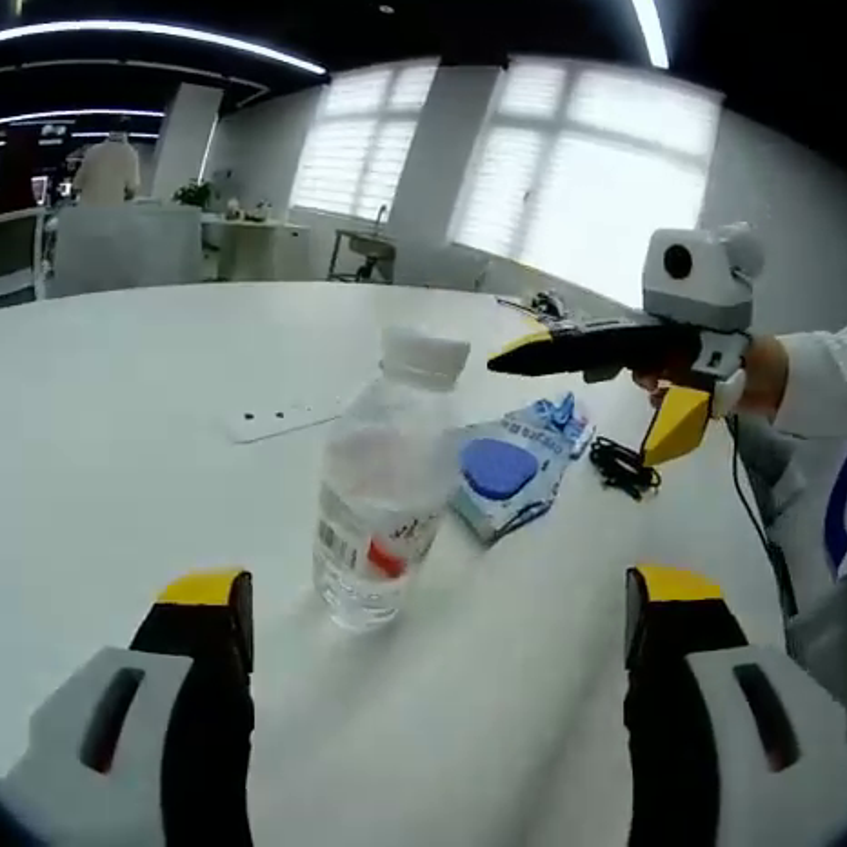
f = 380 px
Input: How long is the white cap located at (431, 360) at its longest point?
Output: 3.1 centimeters
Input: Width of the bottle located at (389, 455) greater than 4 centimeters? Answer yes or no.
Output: yes
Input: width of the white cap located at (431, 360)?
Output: 1.6 centimeters
